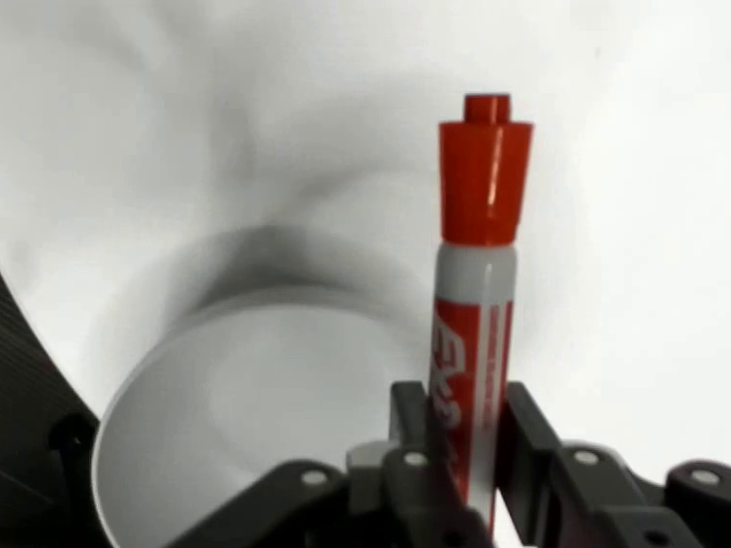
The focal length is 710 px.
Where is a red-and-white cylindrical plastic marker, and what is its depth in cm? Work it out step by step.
Location: (474, 301)
Edge pixels: (433, 309), (512, 316)
Size in the image = sqrt((512 - 433)^2 + (316 - 309)^2) = 79 px
Physical size ≈ 1.6 cm
Depth = focal length * physical size / size in the image = 710 * 1.6 / 79 = 14.4 cm
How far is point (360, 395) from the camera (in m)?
0.352
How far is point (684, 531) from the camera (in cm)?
9.9
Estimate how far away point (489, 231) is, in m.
0.137
